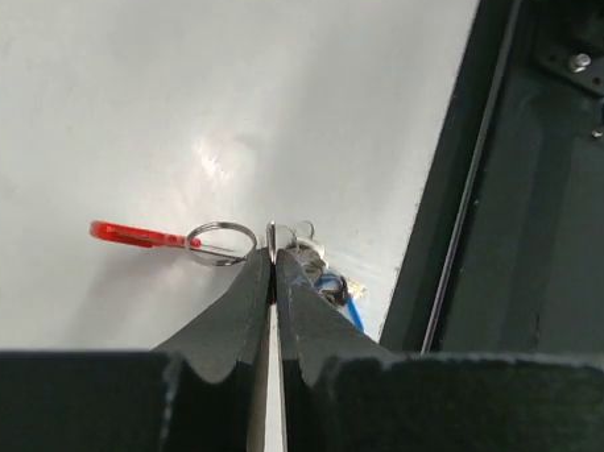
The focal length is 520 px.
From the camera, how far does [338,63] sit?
0.342 meters

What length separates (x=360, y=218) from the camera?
1.070 feet

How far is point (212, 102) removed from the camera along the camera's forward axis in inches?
12.30

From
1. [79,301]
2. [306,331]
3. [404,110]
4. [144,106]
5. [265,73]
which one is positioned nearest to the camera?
[306,331]

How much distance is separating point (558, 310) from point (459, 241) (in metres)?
0.079

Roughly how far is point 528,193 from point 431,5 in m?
0.151

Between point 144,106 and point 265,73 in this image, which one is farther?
point 265,73

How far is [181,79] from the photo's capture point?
309mm

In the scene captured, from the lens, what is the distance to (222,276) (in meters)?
0.295

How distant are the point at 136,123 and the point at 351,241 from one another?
0.147m

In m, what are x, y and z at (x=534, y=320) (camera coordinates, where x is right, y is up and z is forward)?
(0.151, -0.061, 0.344)

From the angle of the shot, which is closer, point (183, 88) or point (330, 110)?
point (183, 88)

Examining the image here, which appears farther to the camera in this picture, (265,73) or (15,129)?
(265,73)

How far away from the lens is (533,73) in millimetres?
384

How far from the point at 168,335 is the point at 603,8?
395mm

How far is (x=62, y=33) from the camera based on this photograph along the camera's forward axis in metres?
0.294

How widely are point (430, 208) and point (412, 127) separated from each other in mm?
57

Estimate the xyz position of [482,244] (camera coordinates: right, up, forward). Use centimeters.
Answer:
(11.8, -1.2, 34.6)

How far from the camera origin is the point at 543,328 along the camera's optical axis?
34.5cm

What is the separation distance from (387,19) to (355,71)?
0.167 ft

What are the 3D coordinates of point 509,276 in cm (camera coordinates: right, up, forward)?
(13.6, -3.2, 34.6)

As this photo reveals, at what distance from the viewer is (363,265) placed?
1.052 ft

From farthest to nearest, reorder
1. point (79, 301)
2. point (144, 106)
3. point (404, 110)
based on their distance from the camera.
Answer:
1. point (404, 110)
2. point (144, 106)
3. point (79, 301)
